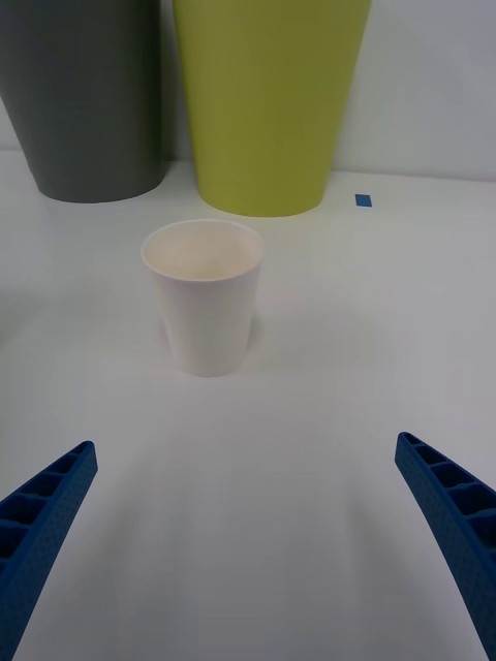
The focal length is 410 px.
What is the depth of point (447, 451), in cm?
22.8
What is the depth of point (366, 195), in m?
0.52
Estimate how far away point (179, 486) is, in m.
0.21
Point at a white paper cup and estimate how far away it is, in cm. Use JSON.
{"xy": [206, 287], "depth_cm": 20.9}
